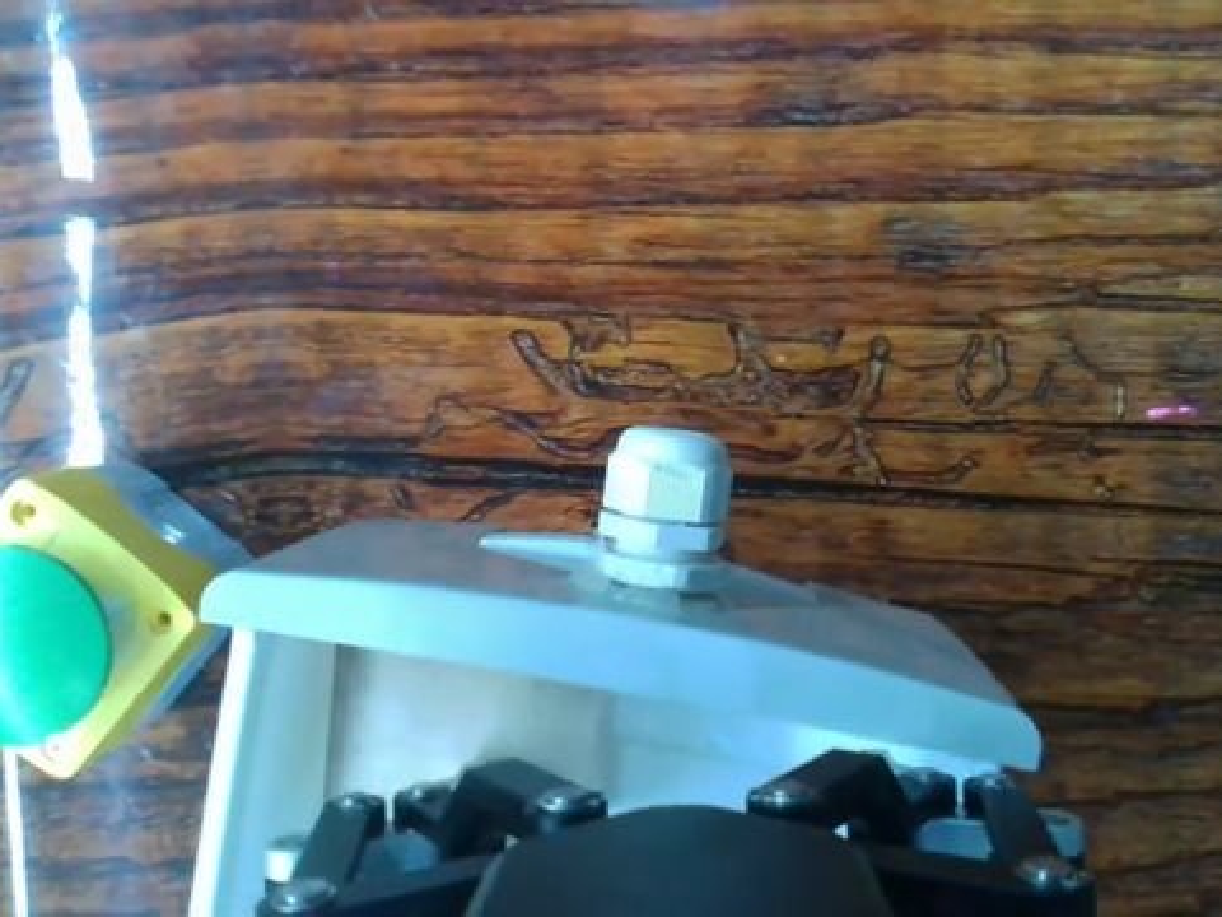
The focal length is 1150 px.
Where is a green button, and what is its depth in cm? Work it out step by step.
Location: (8, 653)
Edges: (7, 548), (7, 745)
Size in the image = 745 - 548 = 197 px
True size: about 5.7 cm
Depth = focal length * true size / size in the image = 1150 * 5.7 / 197 = 33.3 cm
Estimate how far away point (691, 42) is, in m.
0.400
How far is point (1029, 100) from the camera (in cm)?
39.9
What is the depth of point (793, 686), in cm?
22.4
